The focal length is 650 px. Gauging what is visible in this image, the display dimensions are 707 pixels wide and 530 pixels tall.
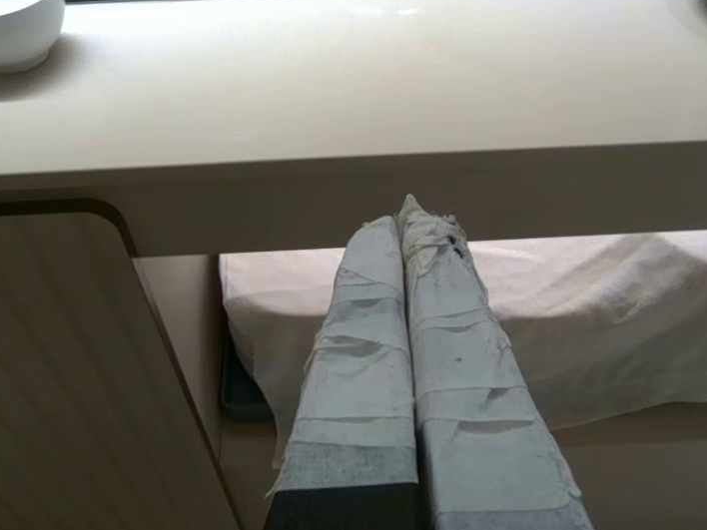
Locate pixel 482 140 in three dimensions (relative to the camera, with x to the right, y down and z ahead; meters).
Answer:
(0.092, -0.088, 0.456)

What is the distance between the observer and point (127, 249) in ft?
1.65

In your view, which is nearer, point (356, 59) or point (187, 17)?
point (356, 59)

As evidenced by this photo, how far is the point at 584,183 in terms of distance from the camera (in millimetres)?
474

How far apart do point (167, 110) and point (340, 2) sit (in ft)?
0.72

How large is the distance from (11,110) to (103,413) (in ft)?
1.09

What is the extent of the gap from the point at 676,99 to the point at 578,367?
39.8 cm

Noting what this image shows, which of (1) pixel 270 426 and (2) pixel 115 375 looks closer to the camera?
(2) pixel 115 375

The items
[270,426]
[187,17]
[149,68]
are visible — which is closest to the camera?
[149,68]

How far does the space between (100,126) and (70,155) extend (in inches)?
1.48

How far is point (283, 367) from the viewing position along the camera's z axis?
76.6 cm

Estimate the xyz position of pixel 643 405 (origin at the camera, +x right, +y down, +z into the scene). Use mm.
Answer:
(378, 183, 833)

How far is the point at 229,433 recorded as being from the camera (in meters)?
0.83

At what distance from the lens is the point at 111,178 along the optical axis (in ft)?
1.49

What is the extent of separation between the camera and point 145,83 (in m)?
0.52

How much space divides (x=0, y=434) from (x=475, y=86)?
2.036ft

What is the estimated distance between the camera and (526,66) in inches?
20.70

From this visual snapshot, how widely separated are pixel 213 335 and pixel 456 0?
466 millimetres

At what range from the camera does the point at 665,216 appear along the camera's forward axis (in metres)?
0.50

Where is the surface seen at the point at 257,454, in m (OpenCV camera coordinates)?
(-0.123, 0.245, 0.826)

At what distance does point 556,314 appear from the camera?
735mm

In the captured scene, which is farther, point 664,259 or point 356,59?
point 664,259

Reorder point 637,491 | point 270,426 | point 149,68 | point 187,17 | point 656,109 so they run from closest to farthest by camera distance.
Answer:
point 656,109
point 149,68
point 187,17
point 270,426
point 637,491
